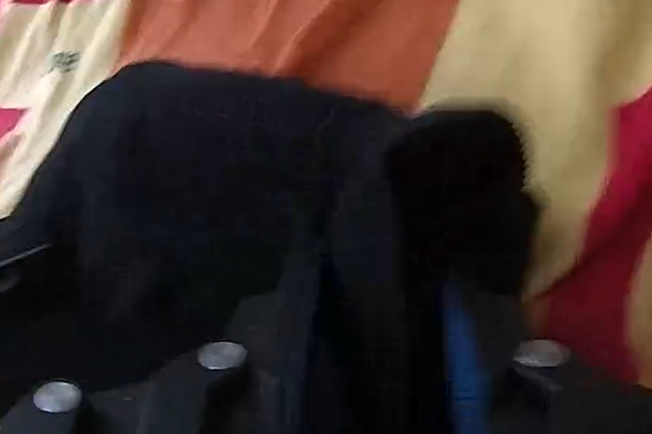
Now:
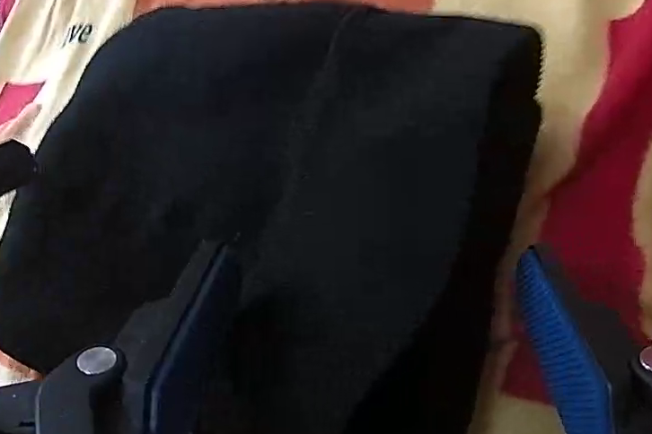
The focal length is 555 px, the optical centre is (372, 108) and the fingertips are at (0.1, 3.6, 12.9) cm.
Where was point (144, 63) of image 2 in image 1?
[128, 119]
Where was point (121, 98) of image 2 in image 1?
[106, 156]
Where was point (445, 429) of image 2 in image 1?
out of view
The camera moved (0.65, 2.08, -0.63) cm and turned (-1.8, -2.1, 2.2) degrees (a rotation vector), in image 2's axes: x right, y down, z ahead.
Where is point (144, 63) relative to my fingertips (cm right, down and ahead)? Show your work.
Match in image 1: (128, 119)
Lens distortion: too large to triangulate
Depth ~ 18.8 cm
Right of the camera ~ -8.2 cm
Down from the camera ~ -1.6 cm
Offset = (right, down, depth) - fingertips = (-8.2, -1.6, 18.8) - (0.1, 3.6, 12.9) = (-8.3, -5.2, 5.9) cm
Between the fingers? no
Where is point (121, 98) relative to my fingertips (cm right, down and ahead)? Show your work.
Match in image 1: (106, 156)
Lens distortion: too large to triangulate
Depth ~ 18.7 cm
Right of the camera ~ -9.1 cm
Down from the camera ~ -0.4 cm
Offset = (right, down, depth) - fingertips = (-9.1, -0.4, 18.7) - (0.1, 3.6, 12.9) = (-9.2, -4.0, 5.8) cm
Between the fingers? no
